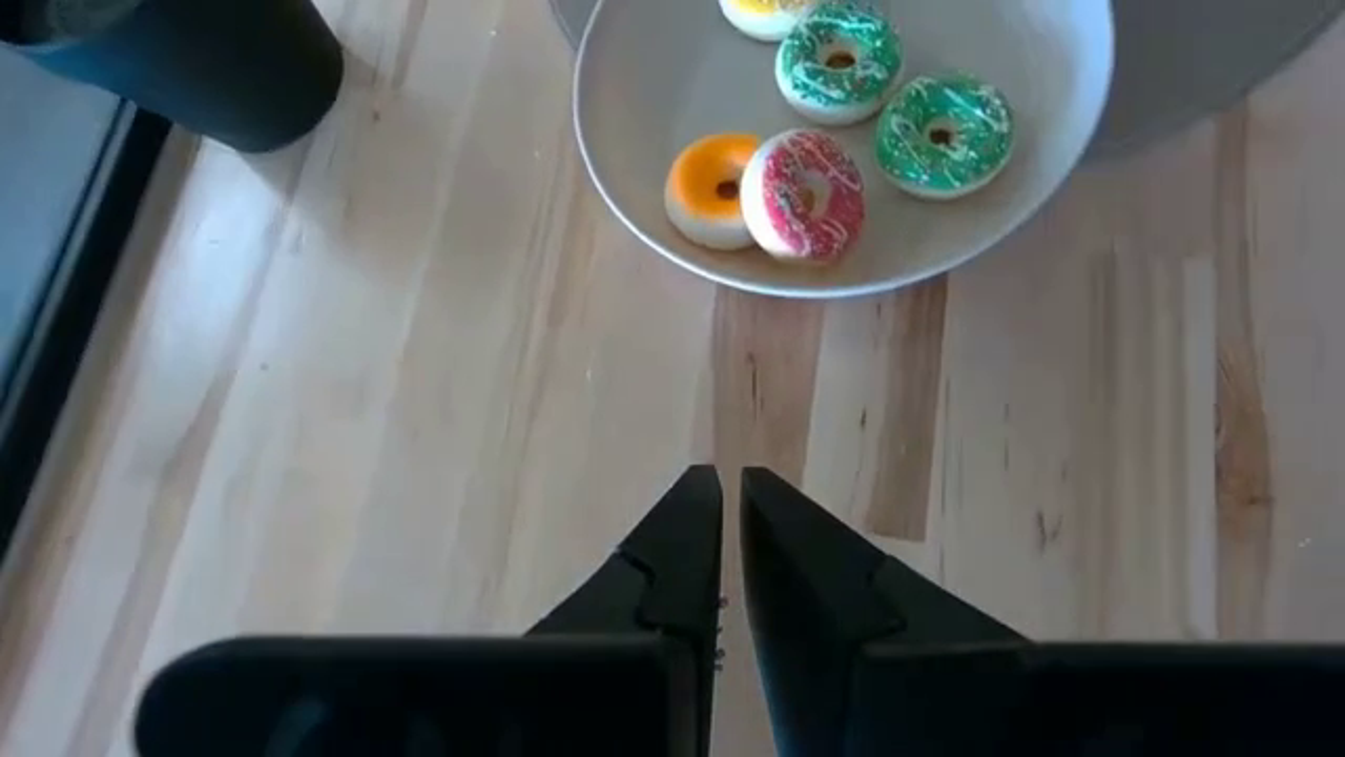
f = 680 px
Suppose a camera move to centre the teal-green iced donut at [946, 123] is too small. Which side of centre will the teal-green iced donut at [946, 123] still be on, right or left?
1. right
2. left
1
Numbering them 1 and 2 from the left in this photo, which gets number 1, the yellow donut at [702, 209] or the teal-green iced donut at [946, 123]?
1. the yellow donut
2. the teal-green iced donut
1
